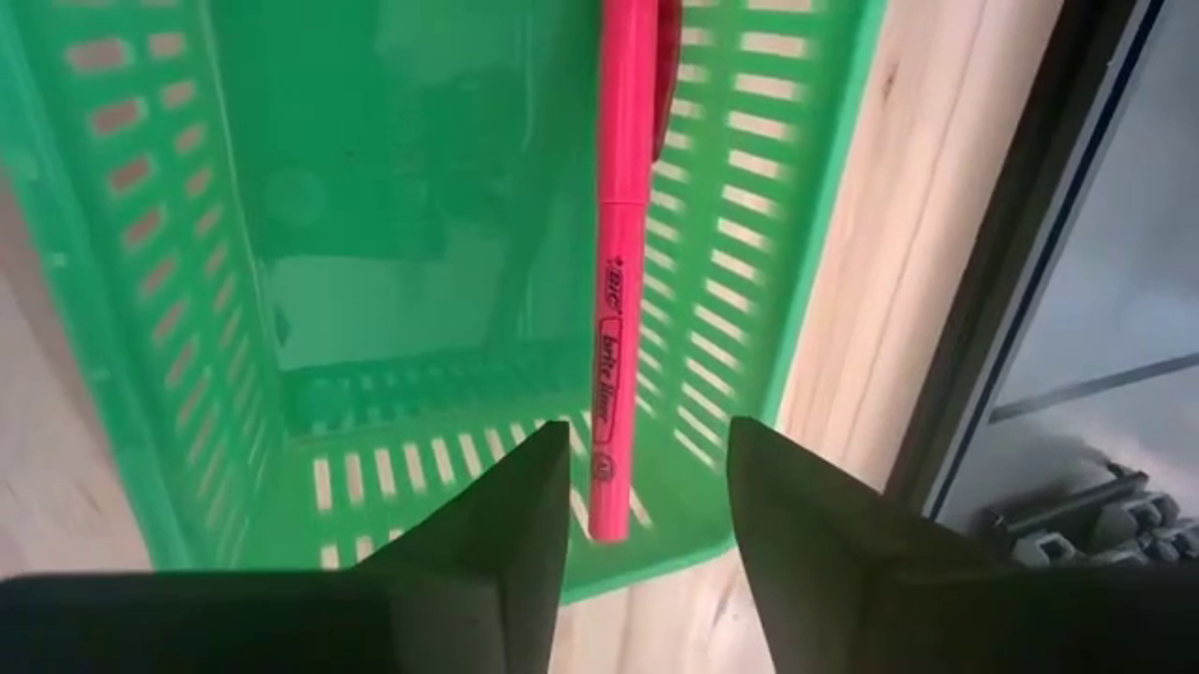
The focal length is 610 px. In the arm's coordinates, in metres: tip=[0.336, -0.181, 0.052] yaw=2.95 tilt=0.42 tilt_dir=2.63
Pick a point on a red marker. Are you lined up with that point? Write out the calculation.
Red marker: at (619, 246)
Where the gripper would land: (603, 385)
Gap right in the image ≈ 0.006 m
Gap up in the image ≈ 0.028 m
Image right, in the arm's axes = (cos(yaw), sin(yaw)) = (cos(2.95), sin(2.95)) = (-0.982, 0.190)
Image up, in the arm's axes = (-sin(yaw), cos(yaw)) = (-0.190, -0.982)
Move = gap right × image right + gap up × image up = 0.006 × (-0.982, 0.190) + 0.028 × (-0.190, -0.982) = (-0.011, -0.026) m
Goal = tip + move = (0.336, -0.181) + (-0.011, -0.026) = (0.325, -0.207) m
Distance to move = √((-0.011)² + (-0.026)²) = 0.028 m
Lined up (within 0.02 m)? 0.028 ≥ 0.02, so no
